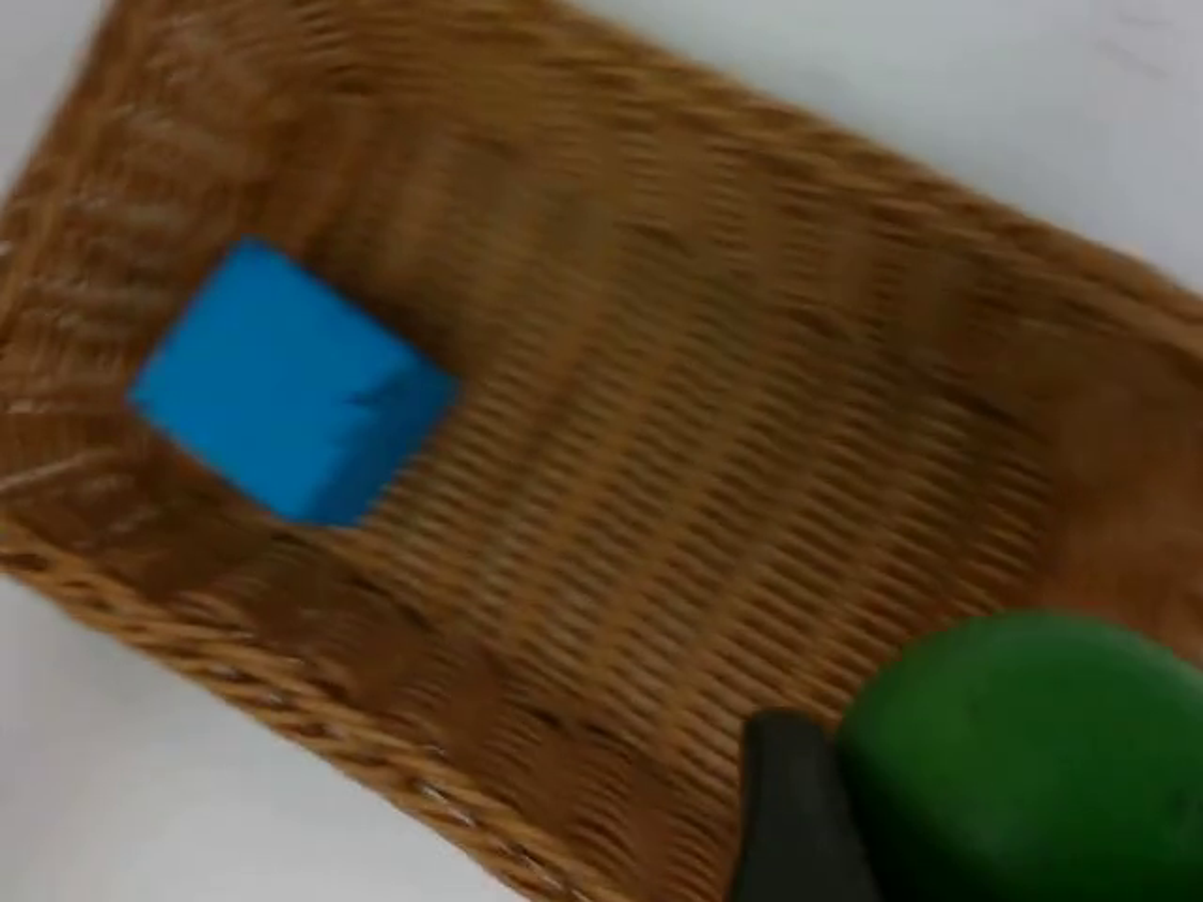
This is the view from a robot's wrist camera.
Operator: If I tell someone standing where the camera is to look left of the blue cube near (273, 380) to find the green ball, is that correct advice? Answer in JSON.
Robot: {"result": "no"}
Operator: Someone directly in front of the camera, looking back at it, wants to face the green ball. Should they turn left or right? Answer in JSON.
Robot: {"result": "left"}
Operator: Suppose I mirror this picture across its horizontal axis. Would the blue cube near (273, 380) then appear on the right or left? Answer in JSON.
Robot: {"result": "left"}
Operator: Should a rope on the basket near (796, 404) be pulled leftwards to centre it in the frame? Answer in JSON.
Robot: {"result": "yes"}
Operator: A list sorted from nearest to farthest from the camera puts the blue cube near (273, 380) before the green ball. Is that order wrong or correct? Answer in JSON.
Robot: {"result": "wrong"}
